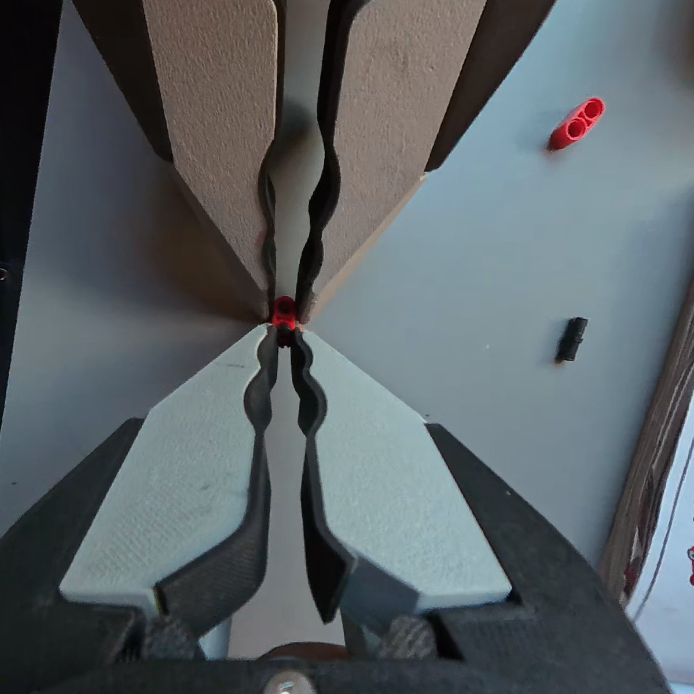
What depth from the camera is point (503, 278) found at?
0.589 ft

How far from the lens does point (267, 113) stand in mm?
102

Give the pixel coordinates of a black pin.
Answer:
[285,338]

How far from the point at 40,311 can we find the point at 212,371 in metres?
0.09

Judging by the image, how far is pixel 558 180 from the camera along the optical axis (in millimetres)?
180

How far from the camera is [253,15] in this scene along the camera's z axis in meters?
0.09

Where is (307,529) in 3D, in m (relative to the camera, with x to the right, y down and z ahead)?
(-0.008, 0.033, 0.081)

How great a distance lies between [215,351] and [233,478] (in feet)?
0.29

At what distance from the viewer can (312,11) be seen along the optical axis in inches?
6.29

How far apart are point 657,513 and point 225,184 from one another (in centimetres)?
18.5

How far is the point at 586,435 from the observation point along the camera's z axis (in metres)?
0.19

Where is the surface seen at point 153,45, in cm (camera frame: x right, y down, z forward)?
(-3.8, -5.8, 9.0)

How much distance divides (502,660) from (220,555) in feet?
0.13

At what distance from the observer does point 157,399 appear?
0.520 ft

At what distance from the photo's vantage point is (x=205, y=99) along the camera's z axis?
98 millimetres
